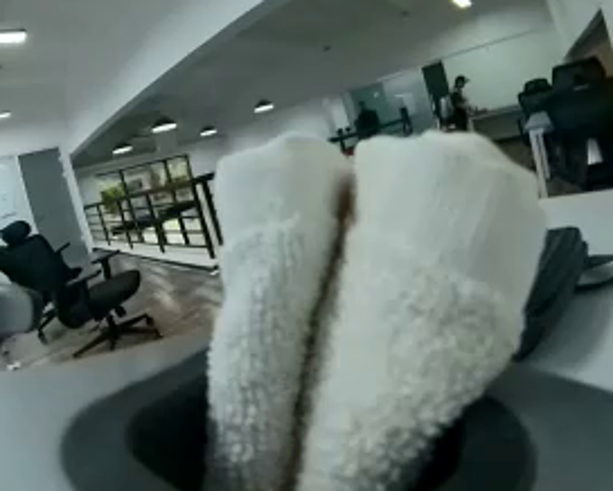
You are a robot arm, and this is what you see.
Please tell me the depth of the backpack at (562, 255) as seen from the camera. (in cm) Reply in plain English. The distance between the lens and the backpack at (562, 255) is 38cm.
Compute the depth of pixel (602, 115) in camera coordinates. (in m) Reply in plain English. The range from the camera to pixel (602, 115) is 1.55m.
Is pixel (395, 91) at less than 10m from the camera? yep
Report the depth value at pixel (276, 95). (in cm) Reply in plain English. The camera sees pixel (276, 95) at a depth of 559cm.
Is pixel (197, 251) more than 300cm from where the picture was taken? yep
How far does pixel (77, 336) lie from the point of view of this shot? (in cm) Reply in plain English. The range from the camera to pixel (77, 336) is 271cm.
